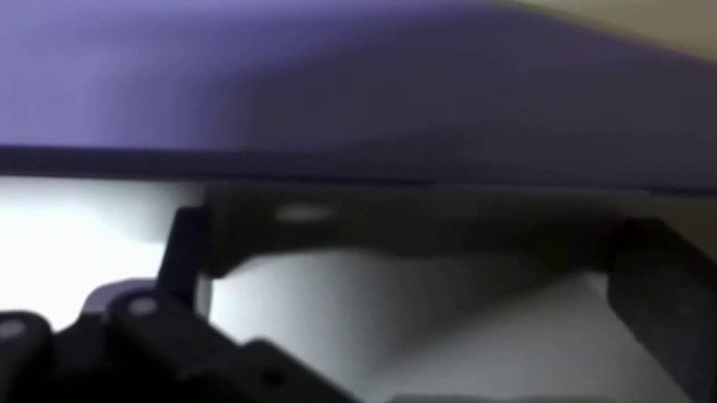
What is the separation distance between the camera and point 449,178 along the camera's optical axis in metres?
0.175

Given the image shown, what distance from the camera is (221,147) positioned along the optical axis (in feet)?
0.555

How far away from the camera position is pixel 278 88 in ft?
0.544

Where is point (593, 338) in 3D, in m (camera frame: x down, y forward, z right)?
(0.031, 0.178, 0.052)

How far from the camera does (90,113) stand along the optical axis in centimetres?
16.5

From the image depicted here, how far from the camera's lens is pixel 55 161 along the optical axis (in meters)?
0.168

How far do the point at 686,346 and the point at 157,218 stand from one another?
0.346ft

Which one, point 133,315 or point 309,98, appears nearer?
point 133,315

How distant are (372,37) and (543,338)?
0.256 feet

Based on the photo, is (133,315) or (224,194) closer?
(133,315)

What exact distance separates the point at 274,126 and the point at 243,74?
0.044ft

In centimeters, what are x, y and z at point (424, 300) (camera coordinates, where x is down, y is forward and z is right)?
(2.2, 17.2, 1.4)

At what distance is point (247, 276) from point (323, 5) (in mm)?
62

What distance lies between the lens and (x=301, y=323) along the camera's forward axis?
171 mm

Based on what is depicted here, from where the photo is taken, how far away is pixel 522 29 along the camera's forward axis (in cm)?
16.6

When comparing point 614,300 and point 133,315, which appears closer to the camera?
point 133,315

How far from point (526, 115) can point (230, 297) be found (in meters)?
0.078

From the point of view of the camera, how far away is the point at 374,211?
16.5 centimetres

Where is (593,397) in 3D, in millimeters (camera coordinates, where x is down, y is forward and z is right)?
(45, 182, 53)

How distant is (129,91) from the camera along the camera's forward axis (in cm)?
16.4

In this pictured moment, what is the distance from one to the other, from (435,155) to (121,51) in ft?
0.245
